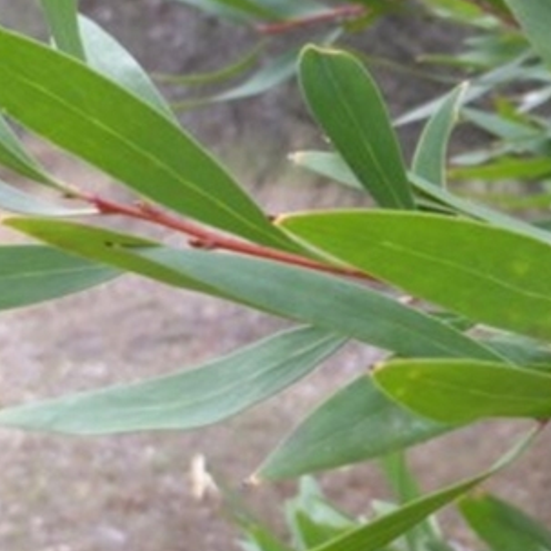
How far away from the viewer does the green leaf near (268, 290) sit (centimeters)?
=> 30.4 cm
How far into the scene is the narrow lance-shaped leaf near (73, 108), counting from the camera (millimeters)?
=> 291 mm
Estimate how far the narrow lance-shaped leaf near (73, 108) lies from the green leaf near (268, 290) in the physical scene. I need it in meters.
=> 0.039 m
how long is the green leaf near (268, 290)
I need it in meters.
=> 0.076 m
